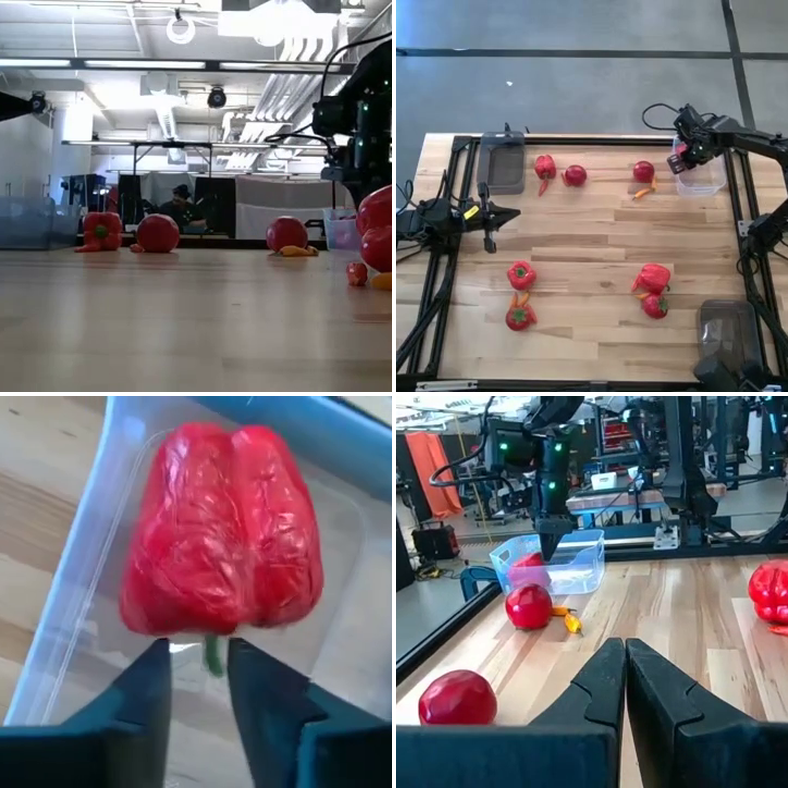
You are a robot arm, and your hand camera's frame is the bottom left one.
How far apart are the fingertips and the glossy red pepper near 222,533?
3.7 cm

